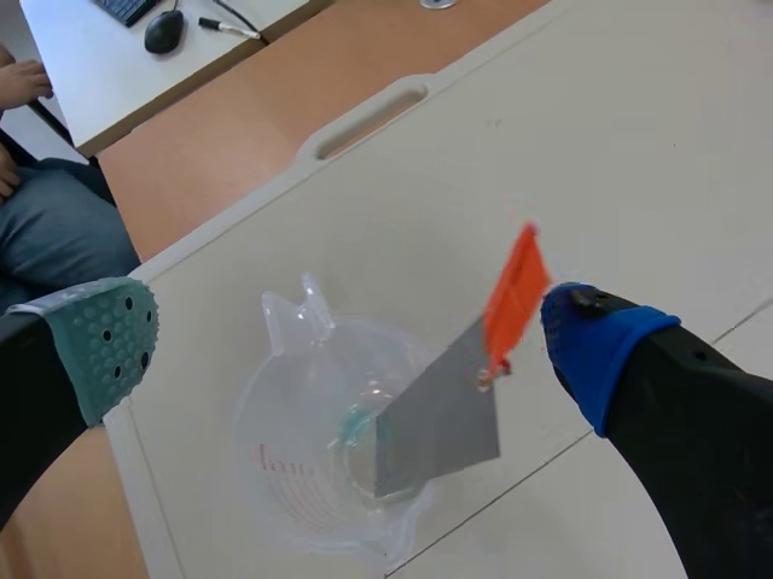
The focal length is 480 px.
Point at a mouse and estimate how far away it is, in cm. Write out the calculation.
Pixel: (164, 29)
Endpoints: (145, 31), (181, 31)
Size in pixels = 181 - 145 = 36 px
True size ≈ 6.1 cm
Depth = focal length × true size / size in pixels = 480 × 6.1 / 36 = 81.3 cm
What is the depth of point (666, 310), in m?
0.268
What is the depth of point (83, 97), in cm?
81.5
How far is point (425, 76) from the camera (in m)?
0.388
